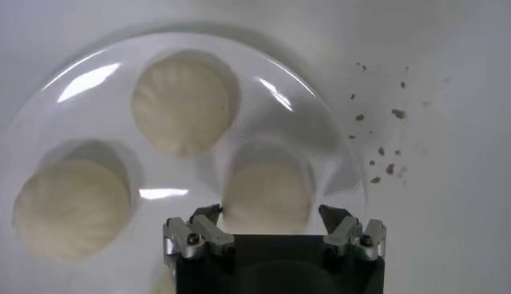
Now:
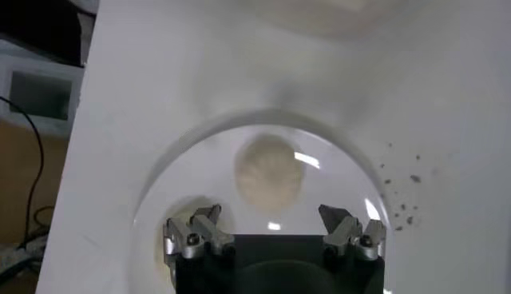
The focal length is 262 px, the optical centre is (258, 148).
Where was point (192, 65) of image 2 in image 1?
out of view
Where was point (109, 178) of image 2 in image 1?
out of view
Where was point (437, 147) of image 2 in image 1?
[430, 70]
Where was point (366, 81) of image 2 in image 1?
out of view
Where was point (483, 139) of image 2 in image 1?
[495, 58]
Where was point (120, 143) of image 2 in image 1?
out of view
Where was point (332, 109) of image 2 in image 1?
[281, 19]
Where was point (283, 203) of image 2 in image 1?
[212, 148]
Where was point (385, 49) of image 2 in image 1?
out of view
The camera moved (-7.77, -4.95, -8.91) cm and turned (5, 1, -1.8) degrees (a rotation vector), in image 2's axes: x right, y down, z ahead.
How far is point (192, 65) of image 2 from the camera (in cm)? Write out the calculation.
In image 1: out of view, so can't triangulate
Depth ≈ 33.3 cm
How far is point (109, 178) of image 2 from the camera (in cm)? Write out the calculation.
In image 1: out of view, so can't triangulate
Depth ≈ 31.5 cm
